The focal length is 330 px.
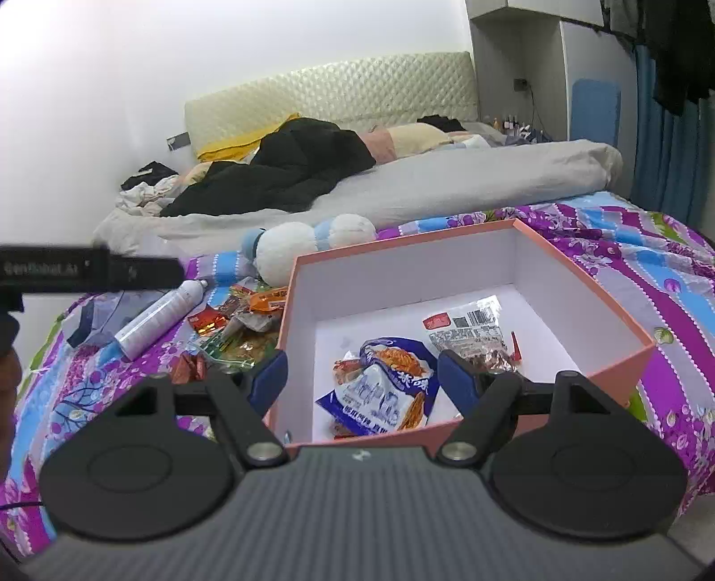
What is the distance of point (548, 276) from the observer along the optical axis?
0.389m

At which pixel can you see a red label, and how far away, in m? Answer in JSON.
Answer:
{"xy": [437, 321], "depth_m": 0.401}

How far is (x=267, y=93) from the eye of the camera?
66.68 inches

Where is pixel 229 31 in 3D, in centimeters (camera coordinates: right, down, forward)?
(-83.3, -152.9, 151.4)

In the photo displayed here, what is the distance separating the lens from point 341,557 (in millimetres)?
33

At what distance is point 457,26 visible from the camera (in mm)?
1609

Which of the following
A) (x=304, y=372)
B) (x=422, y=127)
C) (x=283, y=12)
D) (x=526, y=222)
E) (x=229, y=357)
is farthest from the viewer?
(x=283, y=12)

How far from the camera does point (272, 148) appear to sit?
96.8 centimetres

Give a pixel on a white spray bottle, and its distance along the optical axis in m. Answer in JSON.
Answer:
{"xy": [157, 317], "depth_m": 0.526}

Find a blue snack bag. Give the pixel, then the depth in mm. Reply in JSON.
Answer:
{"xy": [384, 389], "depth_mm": 329}

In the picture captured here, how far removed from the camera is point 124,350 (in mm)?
477

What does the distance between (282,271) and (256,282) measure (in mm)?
88

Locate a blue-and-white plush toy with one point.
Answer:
(309,245)

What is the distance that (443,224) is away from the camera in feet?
2.121

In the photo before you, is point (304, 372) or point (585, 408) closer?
point (585, 408)

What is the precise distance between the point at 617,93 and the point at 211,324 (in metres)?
1.877

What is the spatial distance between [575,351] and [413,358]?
0.684ft

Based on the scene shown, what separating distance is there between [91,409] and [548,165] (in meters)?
1.183

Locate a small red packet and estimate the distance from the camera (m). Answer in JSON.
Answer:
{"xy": [346, 371], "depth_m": 0.402}

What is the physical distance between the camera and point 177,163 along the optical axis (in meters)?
1.892

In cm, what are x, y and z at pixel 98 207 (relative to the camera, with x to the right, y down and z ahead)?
(-146.1, -38.5, 137.7)

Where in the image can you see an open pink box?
[625, 358]

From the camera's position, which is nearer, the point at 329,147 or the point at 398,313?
the point at 398,313
